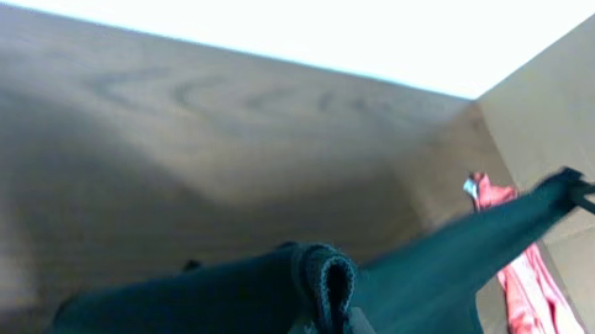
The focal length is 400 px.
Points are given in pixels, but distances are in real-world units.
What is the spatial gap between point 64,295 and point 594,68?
98.7 cm

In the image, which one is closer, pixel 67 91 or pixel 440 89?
pixel 67 91

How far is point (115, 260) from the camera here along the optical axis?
39.3 centimetres

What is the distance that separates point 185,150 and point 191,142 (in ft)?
0.051

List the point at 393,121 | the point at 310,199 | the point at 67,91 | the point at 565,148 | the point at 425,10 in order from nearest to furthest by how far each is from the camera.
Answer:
the point at 67,91, the point at 310,199, the point at 425,10, the point at 393,121, the point at 565,148

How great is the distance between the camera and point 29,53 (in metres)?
0.449

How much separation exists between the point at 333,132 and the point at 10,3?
0.430 meters

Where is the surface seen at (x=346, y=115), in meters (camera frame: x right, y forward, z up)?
(0.086, 0.697, 0.090)

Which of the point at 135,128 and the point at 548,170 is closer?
the point at 135,128

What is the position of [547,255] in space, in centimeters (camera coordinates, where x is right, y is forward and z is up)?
(56.4, 84.5, -20.0)

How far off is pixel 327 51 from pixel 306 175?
0.235 m

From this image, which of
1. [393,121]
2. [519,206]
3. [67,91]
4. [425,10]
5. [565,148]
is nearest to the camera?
[519,206]

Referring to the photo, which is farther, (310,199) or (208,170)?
(310,199)

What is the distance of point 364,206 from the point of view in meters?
0.614

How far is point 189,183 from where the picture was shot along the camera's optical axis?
47.4cm

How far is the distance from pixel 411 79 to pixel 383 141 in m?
0.204

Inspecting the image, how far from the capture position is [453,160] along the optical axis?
2.708ft

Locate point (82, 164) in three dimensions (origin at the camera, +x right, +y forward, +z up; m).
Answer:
(-0.214, 0.421, 0.002)

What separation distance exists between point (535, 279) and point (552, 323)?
0.087 meters

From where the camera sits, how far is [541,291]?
742mm

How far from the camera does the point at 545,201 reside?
0.408 metres

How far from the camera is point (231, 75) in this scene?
1.945 ft

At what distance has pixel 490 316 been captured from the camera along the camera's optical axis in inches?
25.62
